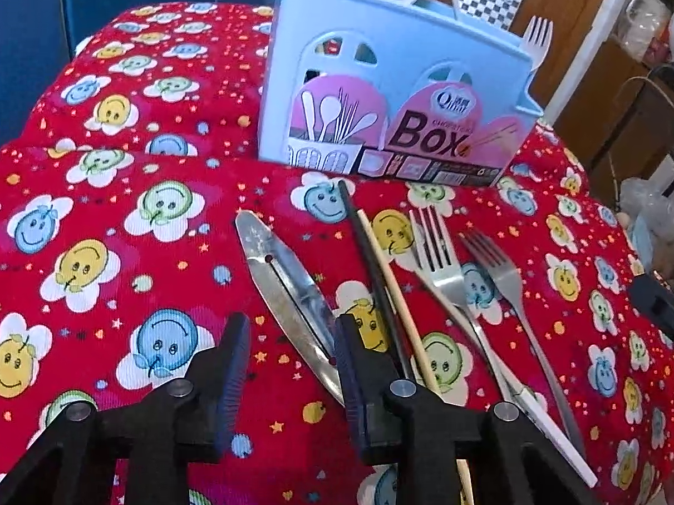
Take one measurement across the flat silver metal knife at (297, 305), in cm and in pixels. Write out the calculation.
True span ≈ 2.3 cm
Edge pixels: (275, 319), (320, 291)
Apparent span = √((320 − 275)² + (319 − 291)²) = 53 px
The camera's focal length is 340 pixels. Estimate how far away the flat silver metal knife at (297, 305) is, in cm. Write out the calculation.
Distance = focal length × true span ÷ apparent span = 340 × 2.3 ÷ 53 = 14.8 cm
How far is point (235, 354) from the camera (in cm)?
9.2
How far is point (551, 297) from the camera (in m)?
0.17
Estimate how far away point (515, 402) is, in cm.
12.8
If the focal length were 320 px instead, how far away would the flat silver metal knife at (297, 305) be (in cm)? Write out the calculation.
Distance = focal length × true span ÷ apparent span = 320 × 2.3 ÷ 53 = 13.9 cm
